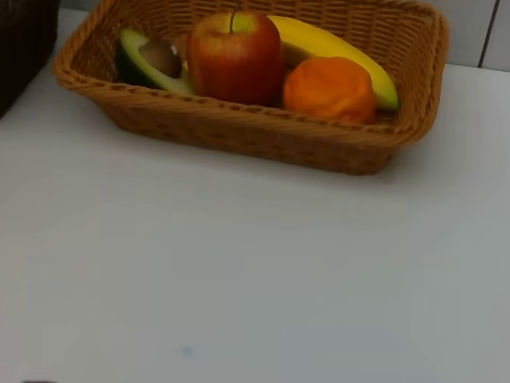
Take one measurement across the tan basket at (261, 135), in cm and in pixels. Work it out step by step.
Physical span ≈ 29.4 cm
Edge pixels: (71, 35), (439, 97)
Apparent span = sqrt((439 - 71)^2 + (97 - 35)^2) = 373 px
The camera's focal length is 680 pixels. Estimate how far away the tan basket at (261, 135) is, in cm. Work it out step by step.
Depth = focal length * physical span / apparent span = 680 * 29.4 / 373 = 53.6 cm
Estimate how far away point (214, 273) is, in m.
0.483
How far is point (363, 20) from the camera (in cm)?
61.9
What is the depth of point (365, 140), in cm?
49.5
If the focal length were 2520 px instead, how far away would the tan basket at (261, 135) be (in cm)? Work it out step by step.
Depth = focal length * physical span / apparent span = 2520 * 29.4 / 373 = 198.6 cm
